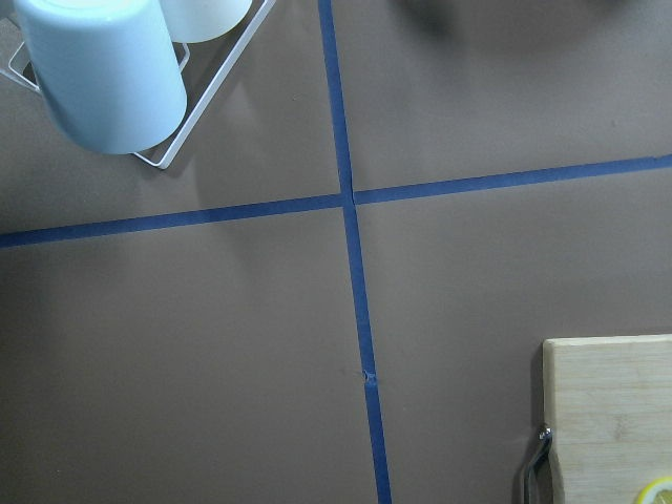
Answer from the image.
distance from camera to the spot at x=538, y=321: 14.4 in
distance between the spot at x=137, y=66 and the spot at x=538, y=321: 12.3 in
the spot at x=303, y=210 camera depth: 14.3 in
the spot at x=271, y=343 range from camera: 14.2 in
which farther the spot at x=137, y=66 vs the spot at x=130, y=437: the spot at x=130, y=437
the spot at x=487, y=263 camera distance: 14.3 in
